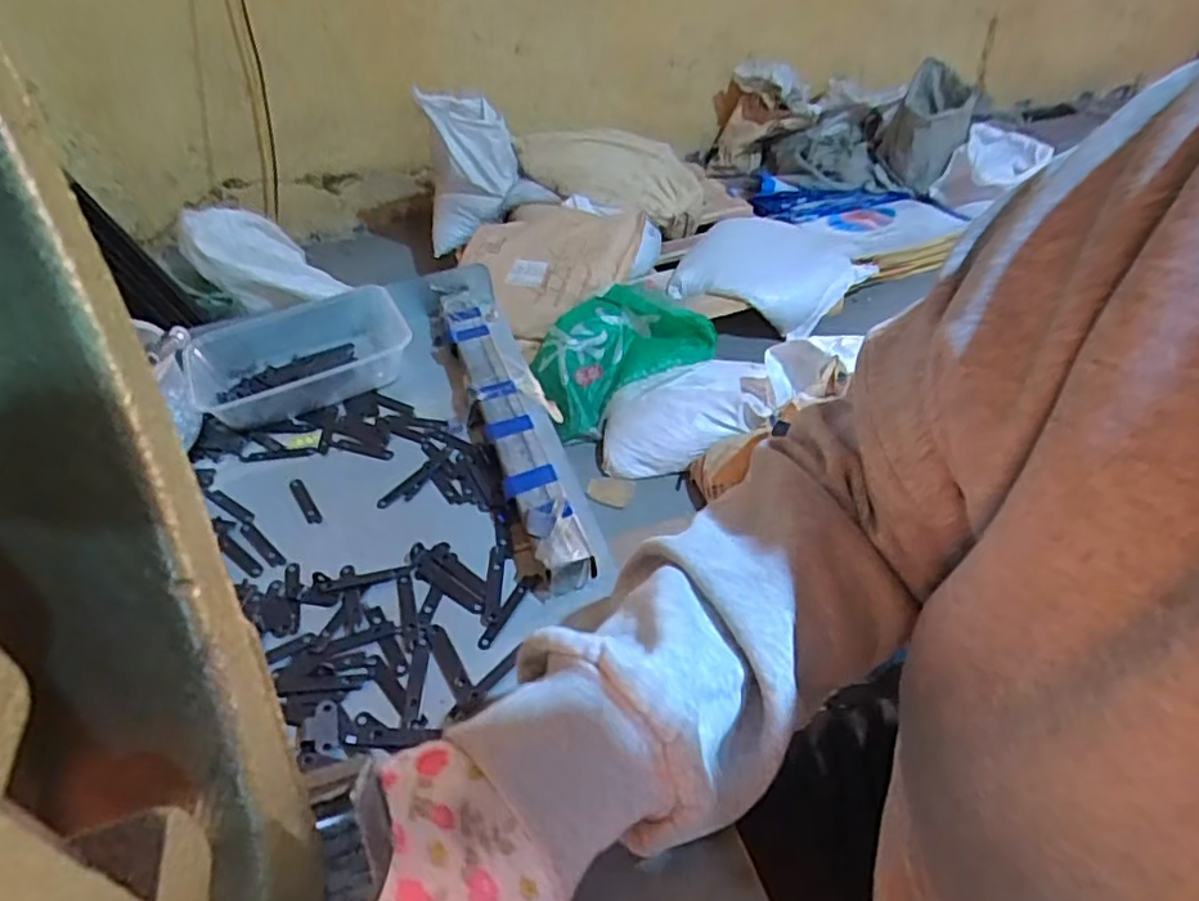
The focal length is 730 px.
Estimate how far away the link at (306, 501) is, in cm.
48.3
